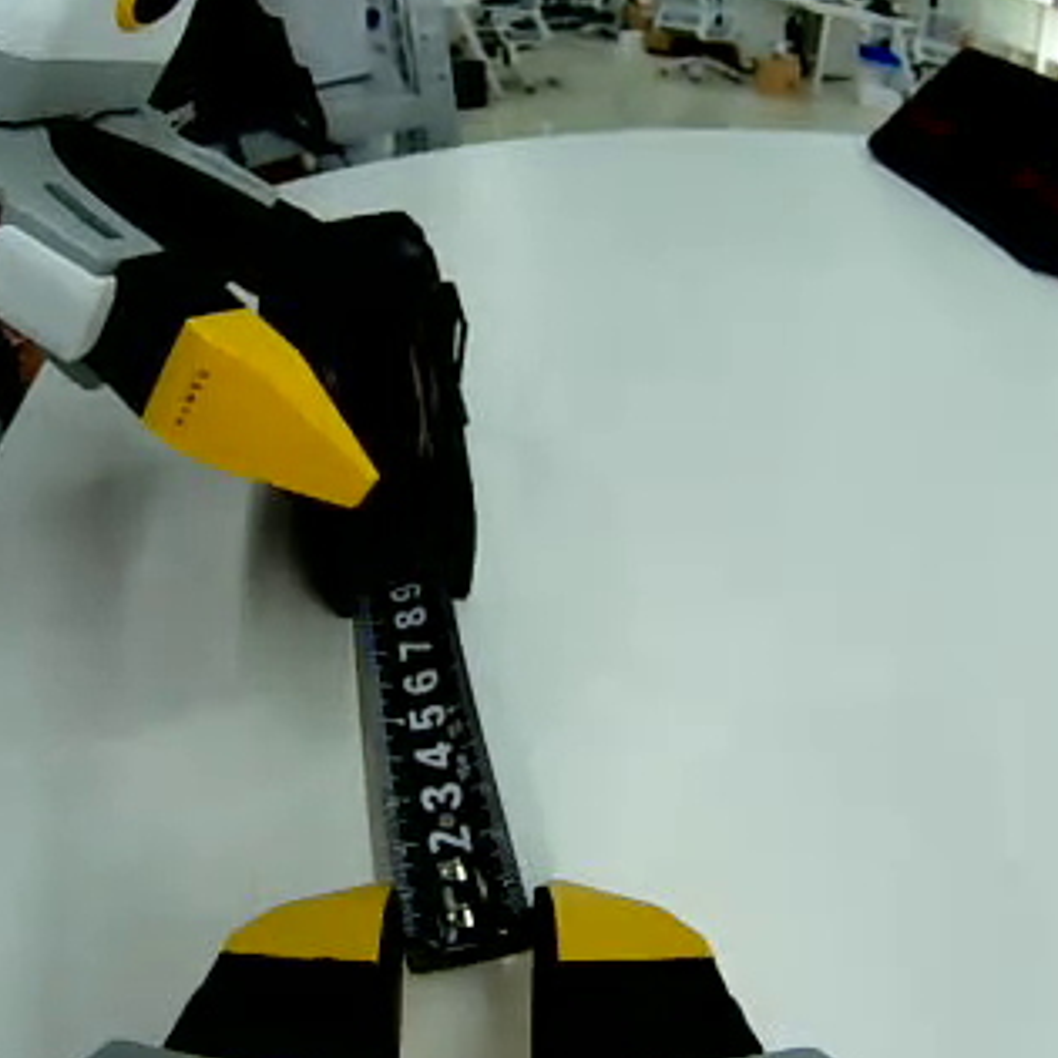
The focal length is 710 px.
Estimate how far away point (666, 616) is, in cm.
17.6
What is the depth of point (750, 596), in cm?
17.7
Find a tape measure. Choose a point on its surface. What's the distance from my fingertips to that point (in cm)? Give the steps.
Where the fingertips would meet: pixel (490, 856), depth ~ 12.5 cm
Tape measure: pixel (448, 861), depth ~ 11.5 cm
Ahead = object depth - fingertip depth = 11.5 - 12.5 = -1.0 cm
Right of the fingertips ~ -0.8 cm
Down from the fingertips ~ -0.4 cm
Straight-line distance = sqrt(ahead**2 + right**2 + down**2) = sqrt((-1.0)**2 + (-0.8)**2 + (-0.4)**2) = 1.3 cm
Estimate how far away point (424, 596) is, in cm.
16.9
